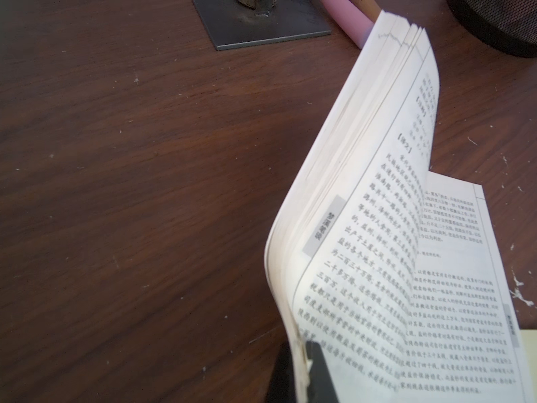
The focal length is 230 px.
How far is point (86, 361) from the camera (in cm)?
12.8
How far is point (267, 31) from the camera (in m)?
0.25
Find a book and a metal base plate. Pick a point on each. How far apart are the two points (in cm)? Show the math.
Book: pixel (386, 277), depth ≈ 12.1 cm
Metal base plate: pixel (234, 26), depth ≈ 24.6 cm
Difference in the image plane ≈ 25.3 cm
Depth difference = 24.6 - 12.1 = 12.5 cm
Straight-line distance = √(difference in the image plane² + depth difference²) = √(25.3² + 12.5²) = 28.2 cm
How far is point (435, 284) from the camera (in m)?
0.18
